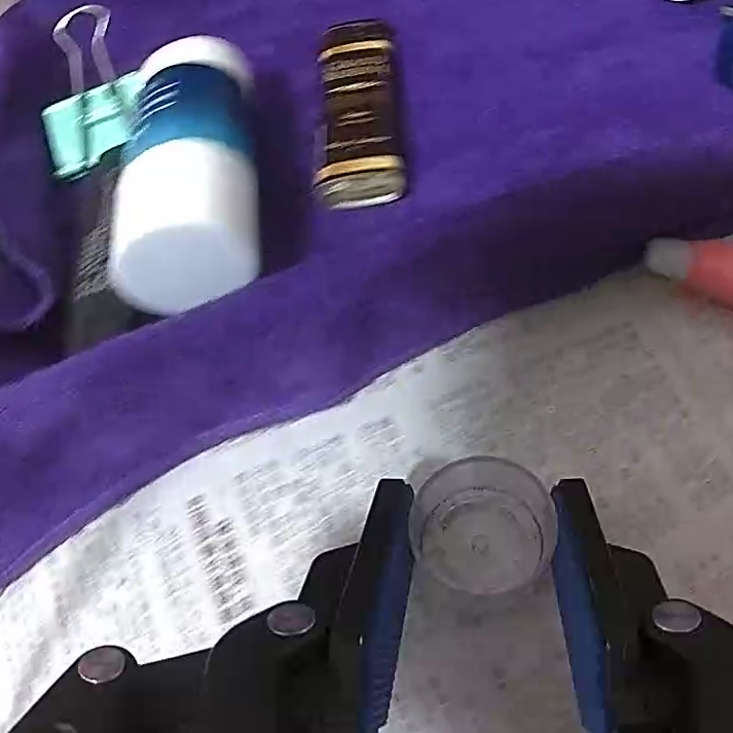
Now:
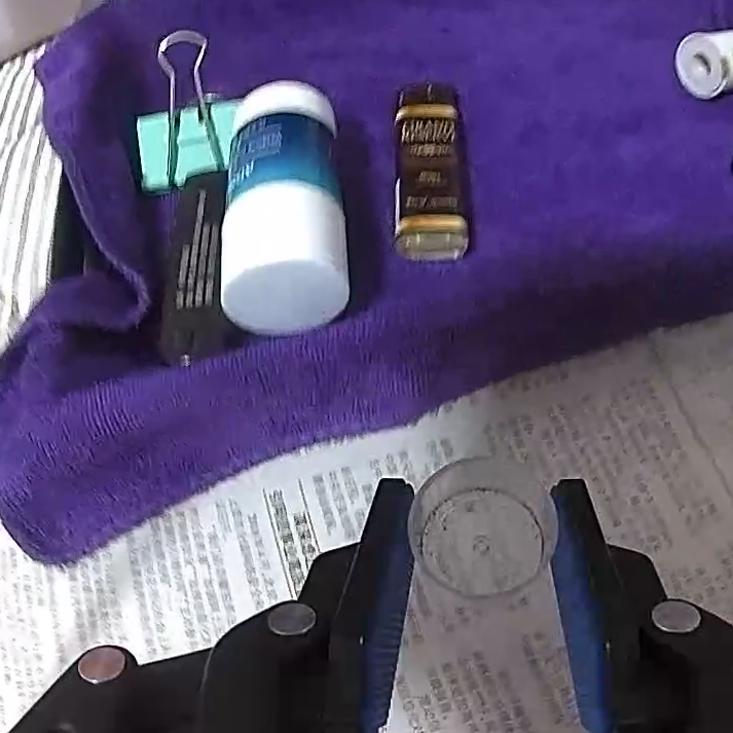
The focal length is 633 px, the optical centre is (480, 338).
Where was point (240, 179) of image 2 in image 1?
[132, 144]
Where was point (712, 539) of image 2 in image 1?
[726, 515]
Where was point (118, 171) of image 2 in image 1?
[29, 163]
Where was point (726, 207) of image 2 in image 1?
[710, 111]
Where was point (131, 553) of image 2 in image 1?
[52, 577]
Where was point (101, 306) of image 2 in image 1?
[0, 307]
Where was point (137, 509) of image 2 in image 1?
[50, 527]
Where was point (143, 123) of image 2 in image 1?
[52, 110]
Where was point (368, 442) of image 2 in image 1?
[297, 429]
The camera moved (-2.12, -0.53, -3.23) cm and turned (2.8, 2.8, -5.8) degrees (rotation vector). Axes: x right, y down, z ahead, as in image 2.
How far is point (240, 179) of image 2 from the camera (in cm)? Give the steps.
Same point in image 1: (132, 144)
Lens distortion: too large to triangulate
Depth by eye ≈ 16.7 cm
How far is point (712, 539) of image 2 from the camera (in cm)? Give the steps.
Same point in image 1: (726, 515)
Lens distortion: too large to triangulate
Depth by eye ≈ 16.2 cm
